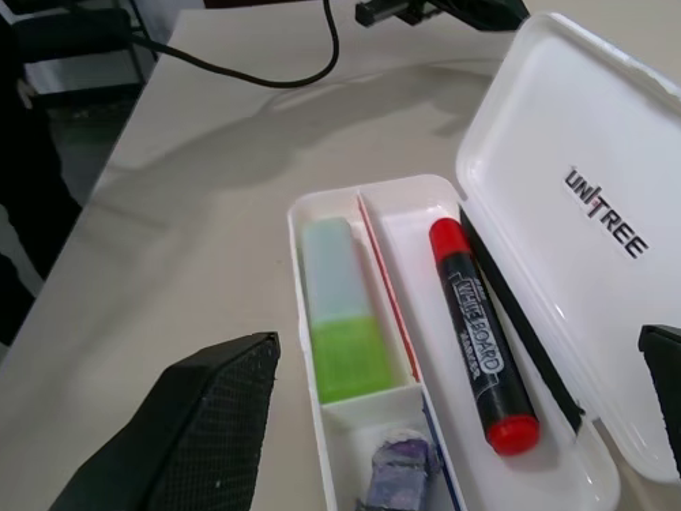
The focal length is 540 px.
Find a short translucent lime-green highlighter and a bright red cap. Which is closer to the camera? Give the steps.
Short translucent lime-green highlighter: at (349, 350), depth ≈ 18.0 cm
Bright red cap: at (512, 435), depth ≈ 15.2 cm
Compare the depths: 15.2 < 18.0
Answer: bright red cap
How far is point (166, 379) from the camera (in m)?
0.073
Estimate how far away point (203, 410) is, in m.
0.067
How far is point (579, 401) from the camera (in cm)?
15.6
